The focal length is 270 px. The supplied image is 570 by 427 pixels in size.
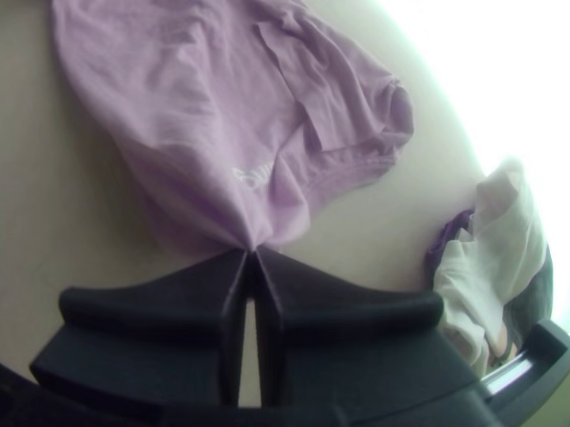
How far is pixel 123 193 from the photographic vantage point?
16.5cm

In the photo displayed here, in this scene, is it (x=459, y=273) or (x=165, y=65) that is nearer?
(x=165, y=65)

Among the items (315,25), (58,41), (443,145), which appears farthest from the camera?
(443,145)

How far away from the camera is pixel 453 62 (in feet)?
1.34

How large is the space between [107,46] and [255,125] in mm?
149

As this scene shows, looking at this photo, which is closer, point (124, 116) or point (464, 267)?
point (124, 116)

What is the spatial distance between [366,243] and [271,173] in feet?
0.37

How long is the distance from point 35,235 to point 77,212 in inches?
1.62

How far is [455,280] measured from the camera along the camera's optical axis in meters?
0.20

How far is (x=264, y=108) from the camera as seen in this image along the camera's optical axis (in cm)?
21.1

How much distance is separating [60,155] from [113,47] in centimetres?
10.3

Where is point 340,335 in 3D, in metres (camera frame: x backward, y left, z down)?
(-0.041, -0.009, 0.020)

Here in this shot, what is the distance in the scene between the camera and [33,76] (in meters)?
0.14

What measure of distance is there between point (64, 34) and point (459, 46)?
2.056 ft

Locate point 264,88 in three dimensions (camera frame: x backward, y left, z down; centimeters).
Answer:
(-21.5, 1.6, -10.6)

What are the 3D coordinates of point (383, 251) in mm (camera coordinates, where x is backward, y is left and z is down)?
(-248, -95, 38)

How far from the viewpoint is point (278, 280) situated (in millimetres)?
67

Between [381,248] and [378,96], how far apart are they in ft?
0.50

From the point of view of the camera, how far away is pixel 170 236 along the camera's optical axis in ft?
0.55

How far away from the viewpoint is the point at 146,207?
170mm

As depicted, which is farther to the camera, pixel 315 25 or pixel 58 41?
pixel 315 25

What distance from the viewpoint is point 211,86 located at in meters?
0.19

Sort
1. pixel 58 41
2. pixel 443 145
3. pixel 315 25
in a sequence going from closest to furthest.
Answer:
pixel 58 41 < pixel 315 25 < pixel 443 145
